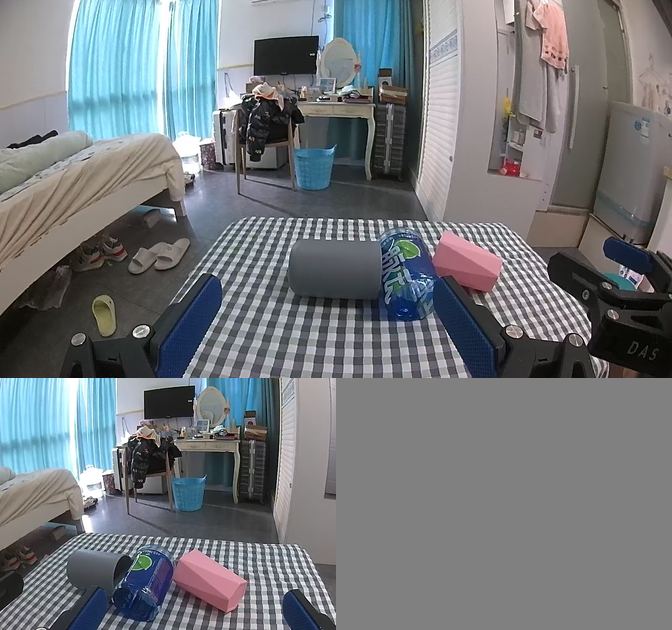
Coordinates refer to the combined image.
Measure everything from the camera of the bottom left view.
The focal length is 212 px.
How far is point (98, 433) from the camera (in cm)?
303.5
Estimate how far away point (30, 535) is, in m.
1.523
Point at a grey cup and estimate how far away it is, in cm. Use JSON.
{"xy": [93, 572], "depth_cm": 28.5}
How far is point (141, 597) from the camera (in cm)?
24.9
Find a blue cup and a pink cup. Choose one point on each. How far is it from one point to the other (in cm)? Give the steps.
Blue cup: at (145, 585), depth ≈ 25.5 cm
Pink cup: at (212, 584), depth ≈ 27.9 cm
Difference in the image plane ≈ 8.6 cm
Depth difference = 27.9 - 25.5 = 2.4 cm
Total distance = √(difference in the image plane² + depth difference²) = √(8.6² + 2.4²) = 8.9 cm
